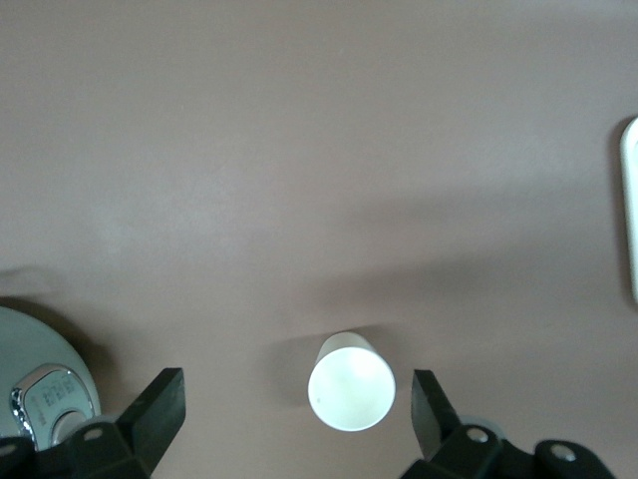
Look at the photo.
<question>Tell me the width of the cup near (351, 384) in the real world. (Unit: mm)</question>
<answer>About 80 millimeters, judging by the image.</answer>
